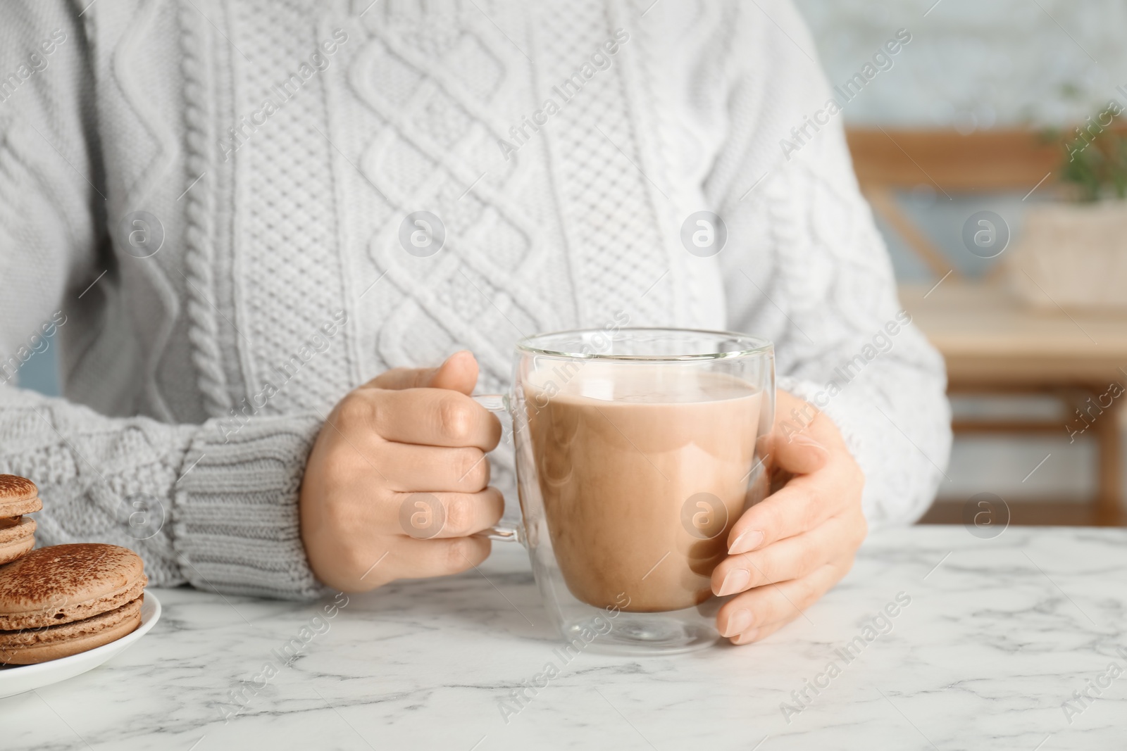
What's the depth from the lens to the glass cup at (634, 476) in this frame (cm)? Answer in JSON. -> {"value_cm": 46.0}
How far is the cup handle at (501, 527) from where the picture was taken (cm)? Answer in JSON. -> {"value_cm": 52.0}
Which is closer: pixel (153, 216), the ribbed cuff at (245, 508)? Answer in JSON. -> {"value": "ribbed cuff at (245, 508)"}
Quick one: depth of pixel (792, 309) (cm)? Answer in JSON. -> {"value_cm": 67.9}
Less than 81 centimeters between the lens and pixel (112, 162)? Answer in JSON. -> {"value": true}
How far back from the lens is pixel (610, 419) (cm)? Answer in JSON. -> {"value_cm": 45.6}
